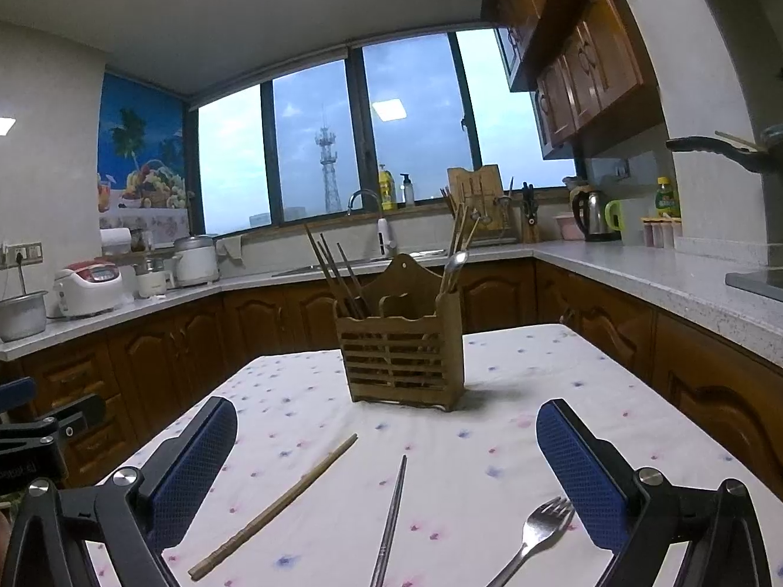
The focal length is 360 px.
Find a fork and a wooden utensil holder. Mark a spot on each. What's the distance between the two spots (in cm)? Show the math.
Fork: pixel (551, 518), depth ≈ 19.5 cm
Wooden utensil holder: pixel (404, 357), depth ≈ 41.1 cm
Difference in the image plane ≈ 12.4 cm
Depth difference = 41.1 − 19.5 = 21.6 cm
Total distance = √(difference in the image plane² + depth difference²) = √(12.4² + 21.6²) = 24.9 cm
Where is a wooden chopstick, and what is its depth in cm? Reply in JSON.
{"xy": [228, 548], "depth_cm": 20.3}
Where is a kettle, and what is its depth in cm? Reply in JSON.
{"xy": [589, 201], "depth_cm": 132.0}
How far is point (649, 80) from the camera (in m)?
0.62
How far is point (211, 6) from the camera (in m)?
1.25
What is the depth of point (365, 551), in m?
0.20
